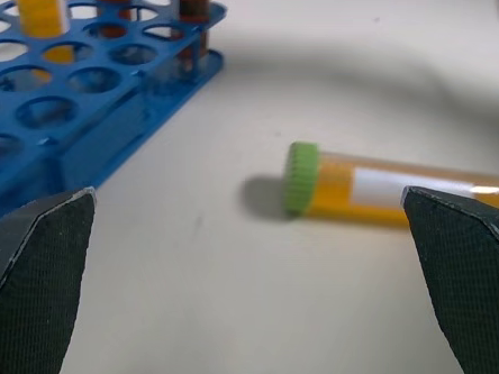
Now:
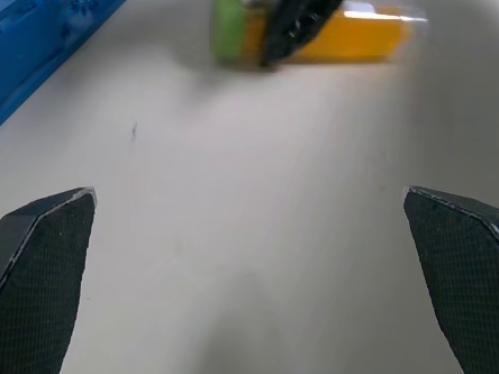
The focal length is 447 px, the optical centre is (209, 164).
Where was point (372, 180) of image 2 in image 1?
[424, 298]
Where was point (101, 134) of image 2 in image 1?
[170, 221]
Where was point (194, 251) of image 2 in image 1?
[246, 352]
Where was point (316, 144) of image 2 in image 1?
[370, 253]
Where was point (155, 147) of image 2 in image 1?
[218, 241]
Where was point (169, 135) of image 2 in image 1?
[231, 229]
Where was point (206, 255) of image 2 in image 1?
[256, 358]
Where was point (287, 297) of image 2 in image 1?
out of view
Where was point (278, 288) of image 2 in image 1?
out of view
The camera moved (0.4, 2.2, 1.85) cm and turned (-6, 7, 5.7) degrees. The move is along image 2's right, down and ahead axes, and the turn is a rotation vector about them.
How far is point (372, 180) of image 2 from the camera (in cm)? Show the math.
Match in image 1: (424, 298)
Lens distortion: small
Without the rotation = (424, 298) rotated by (6, -7, -5.7) degrees = (365, 225)
Disparity in y = 225 - 180 = 45 px
Pixels from centre = 225 - 164 = 61 px
Depth = (focal length · move down - pixels from centre · move ahead) / disparity = (447 · 2.2 - 61 · 1.85) / 45 = (983.4 - 112.85) / 45 = 870.55 / 45 = 19.3 cm
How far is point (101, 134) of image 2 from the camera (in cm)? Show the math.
Match in image 1: (170, 221)
Lens distortion: small
Without the rotation = (170, 221) rotated by (6, -7, -5.7) degrees = (118, 181)
Disparity in y = 181 - 134 = 47 px
Pixels from centre = 181 - 164 = 17 px
Depth = (focal length · move down - pixels from centre · move ahead) / disparity = (447 · 2.2 - 17 · 1.85) / 47 = (983.4 - 31.45) / 47 = 951.95 / 47 = 20.3 cm
